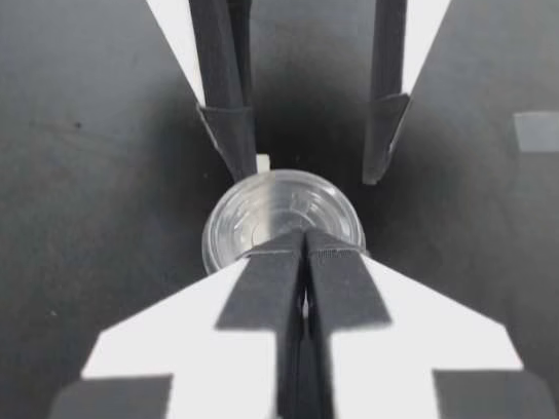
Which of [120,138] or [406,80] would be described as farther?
[120,138]

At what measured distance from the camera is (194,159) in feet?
0.787

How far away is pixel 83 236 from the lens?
0.744 ft

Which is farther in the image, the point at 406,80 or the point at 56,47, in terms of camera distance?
the point at 56,47

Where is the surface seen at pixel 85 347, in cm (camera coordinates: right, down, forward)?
(-6.1, 4.3, 20.8)

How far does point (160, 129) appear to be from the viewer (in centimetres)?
24.7

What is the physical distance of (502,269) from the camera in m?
0.217

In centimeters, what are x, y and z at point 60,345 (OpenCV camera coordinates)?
(-6.9, 4.3, 20.9)

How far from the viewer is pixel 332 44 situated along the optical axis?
0.265 meters

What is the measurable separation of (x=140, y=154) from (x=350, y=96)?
3.24 inches

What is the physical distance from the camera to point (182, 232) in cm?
22.6

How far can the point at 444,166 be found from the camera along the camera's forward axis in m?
0.236

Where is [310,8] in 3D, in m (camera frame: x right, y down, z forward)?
(0.013, -0.084, 0.274)

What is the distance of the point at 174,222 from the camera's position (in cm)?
22.8

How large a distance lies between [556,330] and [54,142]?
0.187m

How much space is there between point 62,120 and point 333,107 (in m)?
0.102

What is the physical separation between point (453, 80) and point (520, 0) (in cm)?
5.5

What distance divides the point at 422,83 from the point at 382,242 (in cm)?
7.1

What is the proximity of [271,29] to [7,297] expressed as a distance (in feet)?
0.469

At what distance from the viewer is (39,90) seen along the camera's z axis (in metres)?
0.257

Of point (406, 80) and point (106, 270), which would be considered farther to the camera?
point (106, 270)
